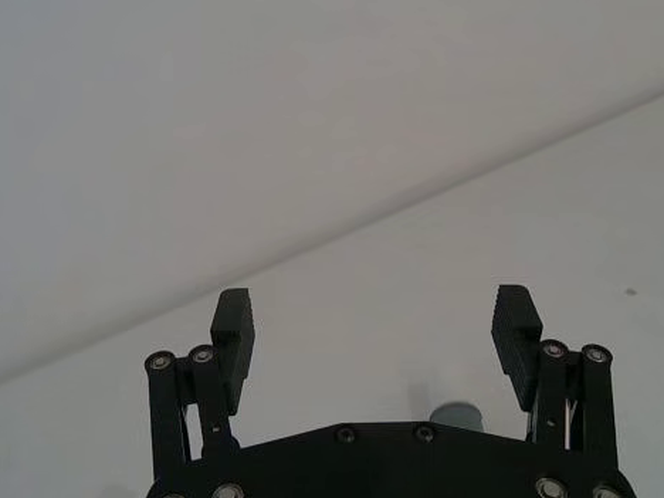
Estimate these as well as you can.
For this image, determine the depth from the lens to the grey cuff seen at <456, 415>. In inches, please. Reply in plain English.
The grey cuff seen at <456, 415> appears at a camera distance of 10 inches.
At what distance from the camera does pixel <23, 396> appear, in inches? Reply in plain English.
Pixel <23, 396> lies at roughly 13 inches from the camera.
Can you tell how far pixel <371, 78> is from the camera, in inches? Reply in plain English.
The photo places pixel <371, 78> at a depth of 15 inches.
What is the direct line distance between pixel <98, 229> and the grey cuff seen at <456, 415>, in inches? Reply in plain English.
A straight line from pixel <98, 229> to the grey cuff seen at <456, 415> would be 9 inches long.
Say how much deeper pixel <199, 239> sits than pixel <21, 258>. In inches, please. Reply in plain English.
With pixel <21, 258> set to zero depth, pixel <199, 239> sits at 2 inches.
